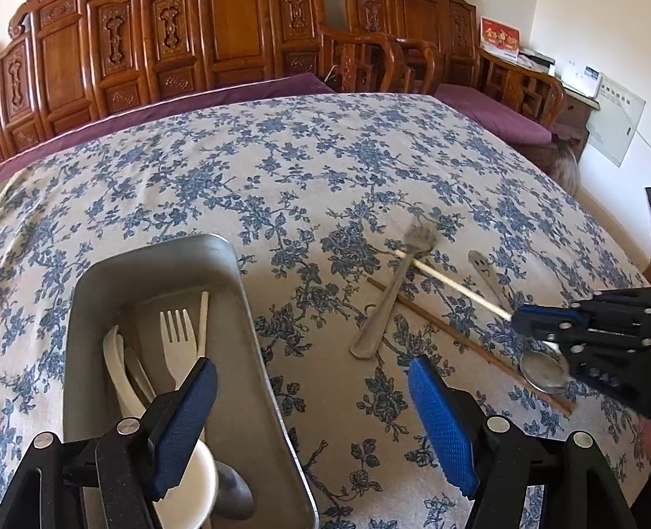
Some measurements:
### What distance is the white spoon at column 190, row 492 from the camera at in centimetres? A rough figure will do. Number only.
11

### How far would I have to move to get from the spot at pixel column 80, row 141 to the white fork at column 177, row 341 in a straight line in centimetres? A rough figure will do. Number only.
100

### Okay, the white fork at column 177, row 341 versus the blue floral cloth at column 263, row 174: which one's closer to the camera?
white fork

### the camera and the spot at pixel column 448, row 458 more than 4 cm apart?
yes

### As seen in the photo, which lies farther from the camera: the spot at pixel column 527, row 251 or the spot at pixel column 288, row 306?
spot at pixel column 527, row 251

